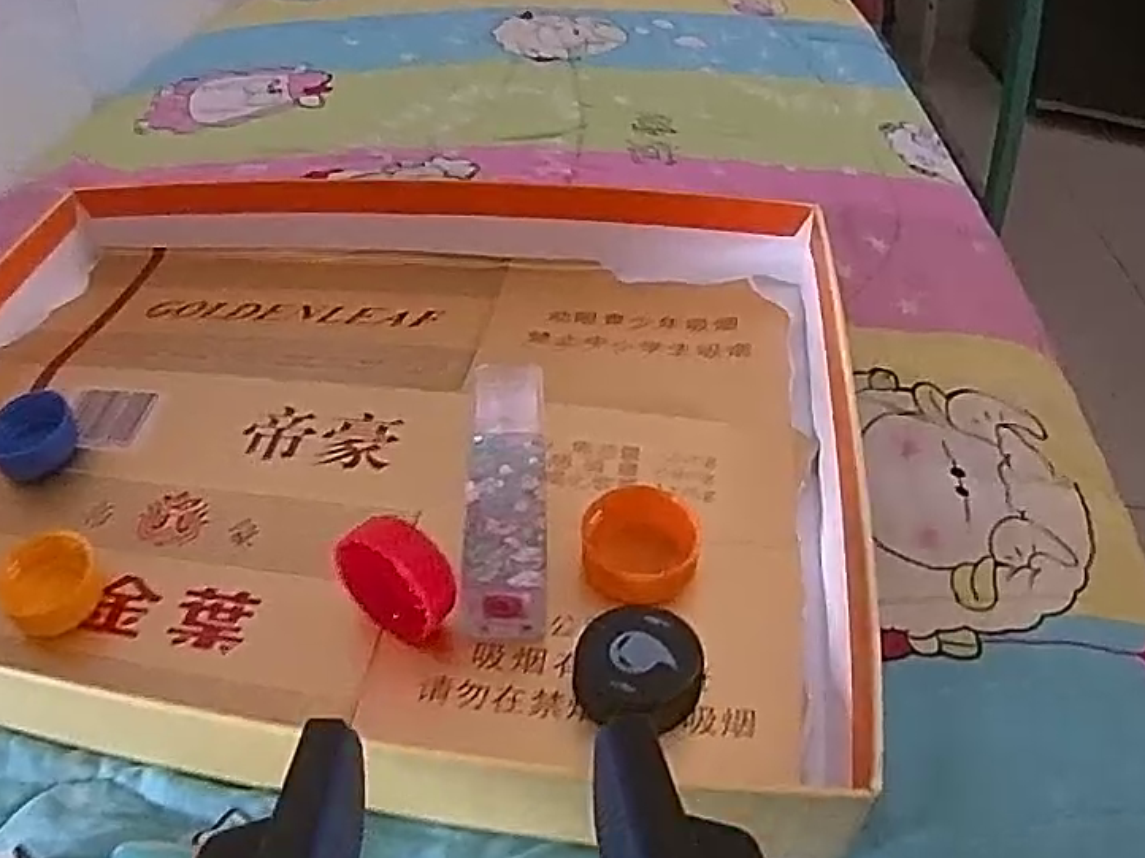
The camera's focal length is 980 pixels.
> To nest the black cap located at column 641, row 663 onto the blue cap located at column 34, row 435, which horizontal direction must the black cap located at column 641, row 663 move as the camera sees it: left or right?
left
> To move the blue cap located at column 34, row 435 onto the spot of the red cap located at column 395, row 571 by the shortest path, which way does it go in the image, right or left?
right
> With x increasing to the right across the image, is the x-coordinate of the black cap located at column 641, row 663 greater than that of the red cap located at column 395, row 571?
yes
